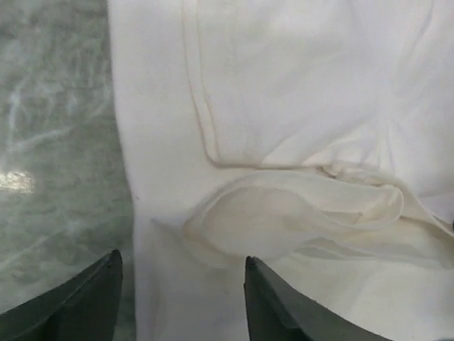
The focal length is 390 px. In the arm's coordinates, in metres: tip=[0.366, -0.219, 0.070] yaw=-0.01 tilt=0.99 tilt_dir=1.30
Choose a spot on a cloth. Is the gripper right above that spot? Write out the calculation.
Cloth: pixel (292, 107)
Going straight down, the gripper lands at: (148, 258)
Gap right in the picture ≈ 0.082 m
Gap up in the picture ≈ 0.087 m
Picture right, in the arm's axes = (cos(yaw), sin(yaw)) = (cos(-0.01), sin(-0.01)) = (1.000, -0.010)
Picture up, in the arm's axes = (-sin(yaw), cos(yaw)) = (0.010, 1.000)
Move = gap right · picture right + gap up · picture up = 0.082 · (1.000, -0.010) + 0.087 · (0.010, 1.000) = (0.083, 0.086) m
Goal = tip + move = (0.366, -0.219) + (0.083, 0.086) = (0.449, -0.133) m
Length of the move = √(0.083² + 0.086²) = 0.120 m
Lined up (within 0.02 m)? 0.120 ≥ 0.02, so no
